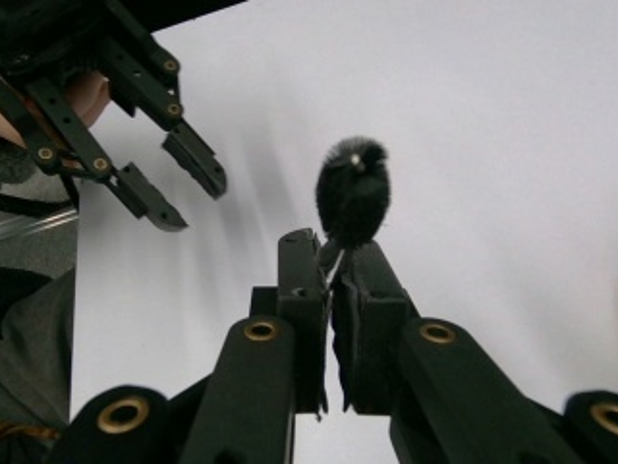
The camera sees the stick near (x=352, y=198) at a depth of 3 inches.
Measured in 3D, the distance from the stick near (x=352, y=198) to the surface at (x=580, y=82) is 12 inches.
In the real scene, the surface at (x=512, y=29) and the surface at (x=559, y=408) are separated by 11 inches, point to point.
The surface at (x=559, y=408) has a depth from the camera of 7 inches.
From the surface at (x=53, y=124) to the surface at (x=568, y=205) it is 11 inches.
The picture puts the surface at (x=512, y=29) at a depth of 14 inches.
